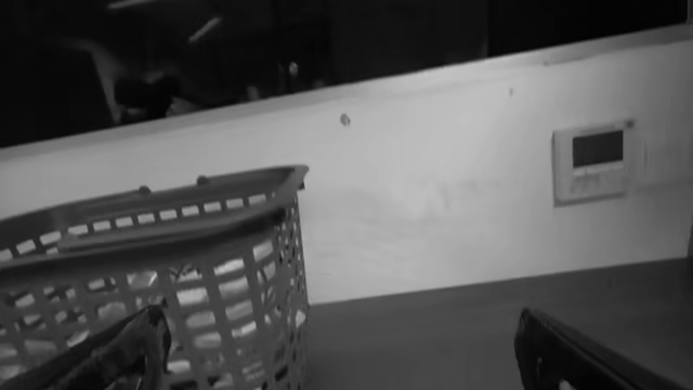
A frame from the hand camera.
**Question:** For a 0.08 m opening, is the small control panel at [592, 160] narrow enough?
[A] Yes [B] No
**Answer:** B

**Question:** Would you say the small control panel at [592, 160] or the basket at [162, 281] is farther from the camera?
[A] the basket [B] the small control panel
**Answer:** B

